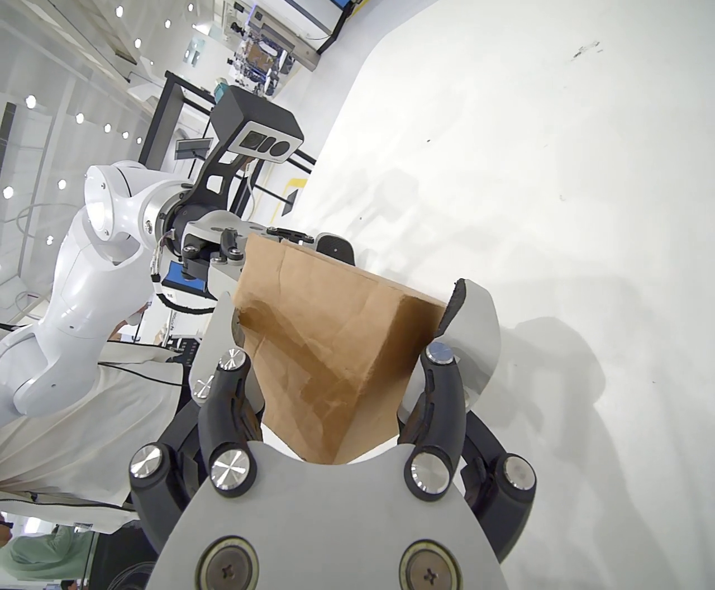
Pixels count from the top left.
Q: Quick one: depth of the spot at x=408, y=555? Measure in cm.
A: 4.6 cm
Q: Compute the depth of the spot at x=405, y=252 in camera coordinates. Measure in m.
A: 0.216 m
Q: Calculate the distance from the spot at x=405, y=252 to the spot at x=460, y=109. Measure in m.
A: 0.125 m
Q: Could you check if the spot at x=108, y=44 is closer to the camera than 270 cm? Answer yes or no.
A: No
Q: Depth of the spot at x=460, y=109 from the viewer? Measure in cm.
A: 21.0 cm
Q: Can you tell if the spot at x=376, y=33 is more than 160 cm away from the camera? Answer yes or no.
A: Yes
